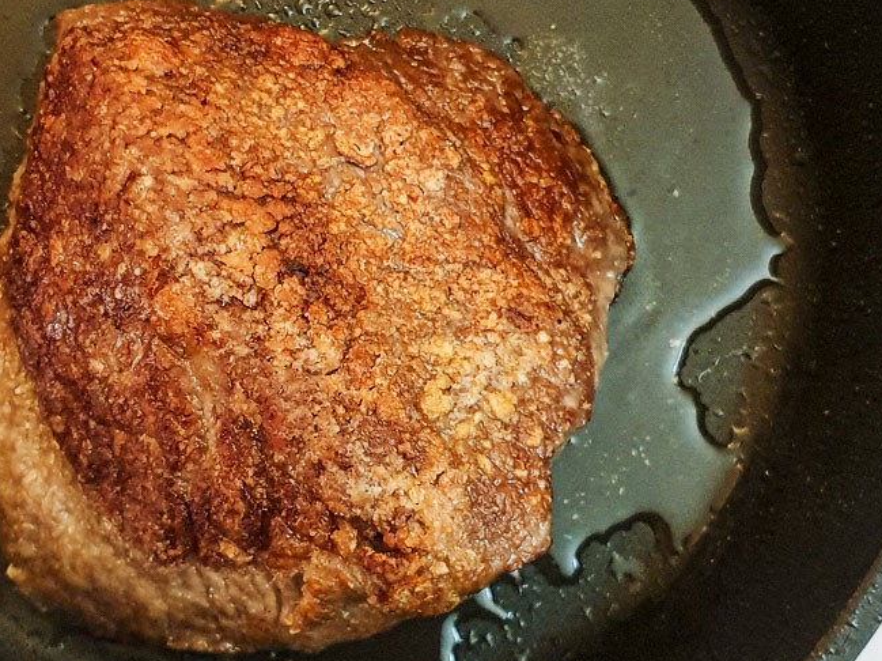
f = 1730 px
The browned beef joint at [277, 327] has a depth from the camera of 336 millimeters.
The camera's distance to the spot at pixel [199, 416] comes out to 341 millimeters.
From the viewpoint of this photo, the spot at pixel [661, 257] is 383 millimeters away.
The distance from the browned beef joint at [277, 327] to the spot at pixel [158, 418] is 32 millimeters.
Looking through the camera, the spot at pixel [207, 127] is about 343 millimeters away.
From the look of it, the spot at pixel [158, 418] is 344 millimeters from the camera.
